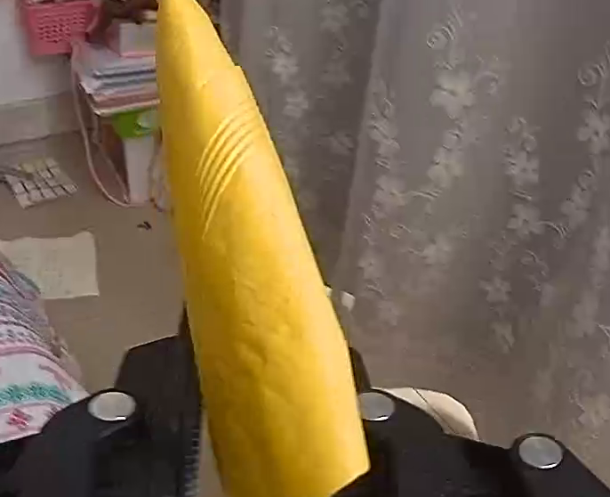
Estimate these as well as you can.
I want to know how far the spot at pixel 77,175 is from the camera. Answer: 1086 mm
The curtain at 598,31 from the spot at pixel 349,487, distance? It may not be in the frame, in which case answer 'n/a'. Answer: 441 mm
Compared with the long yellow banana peel at 243,263, is the spot at pixel 35,106 closer to the camera? It may not be in the frame, in which case answer 'n/a'. Answer: Nope
ok so the spot at pixel 467,461 and the spot at pixel 602,455, which one is further away from the camera in this shot Answer: The spot at pixel 602,455
